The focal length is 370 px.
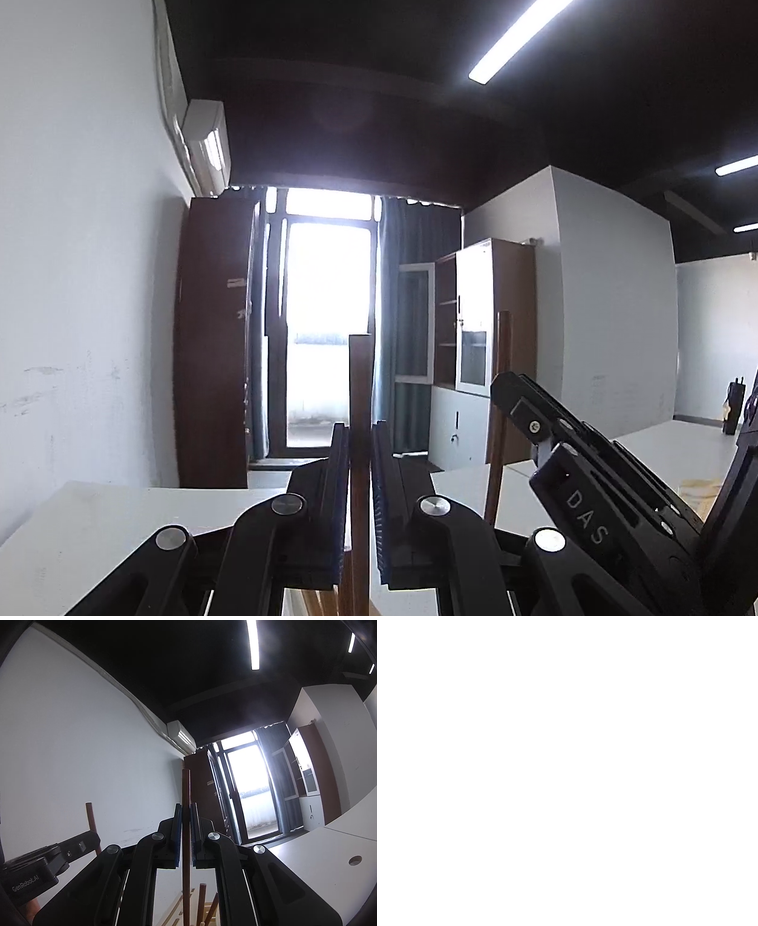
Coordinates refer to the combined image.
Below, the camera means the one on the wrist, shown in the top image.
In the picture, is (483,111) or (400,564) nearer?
(400,564)

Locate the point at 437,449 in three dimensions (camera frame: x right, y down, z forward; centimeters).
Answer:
(47.2, 109.8, 274.4)

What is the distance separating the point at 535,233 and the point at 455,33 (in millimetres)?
1417

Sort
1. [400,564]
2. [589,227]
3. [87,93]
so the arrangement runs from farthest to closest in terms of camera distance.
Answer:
[589,227]
[87,93]
[400,564]

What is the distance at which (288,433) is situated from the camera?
309.1cm

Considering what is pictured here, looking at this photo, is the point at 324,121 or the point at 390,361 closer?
the point at 324,121

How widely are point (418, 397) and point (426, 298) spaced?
0.846m

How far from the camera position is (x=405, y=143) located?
2.723 m

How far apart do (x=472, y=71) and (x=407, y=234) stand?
185.0 centimetres

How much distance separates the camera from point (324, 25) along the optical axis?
5.338 feet

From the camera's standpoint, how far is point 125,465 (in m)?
1.043

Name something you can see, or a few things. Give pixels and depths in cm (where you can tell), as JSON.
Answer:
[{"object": "white desk", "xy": [98, 526], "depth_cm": 42.4}, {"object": "dark brown chopstick", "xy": [360, 406]}, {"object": "white wall", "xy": [21, 248]}]

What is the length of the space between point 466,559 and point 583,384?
2482mm

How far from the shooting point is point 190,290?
1.910 meters

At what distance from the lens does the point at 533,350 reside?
7.575 ft

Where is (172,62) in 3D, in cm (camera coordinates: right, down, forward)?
(-84.8, -108.2, 114.5)

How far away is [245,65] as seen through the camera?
1.855 meters

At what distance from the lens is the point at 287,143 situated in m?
2.618
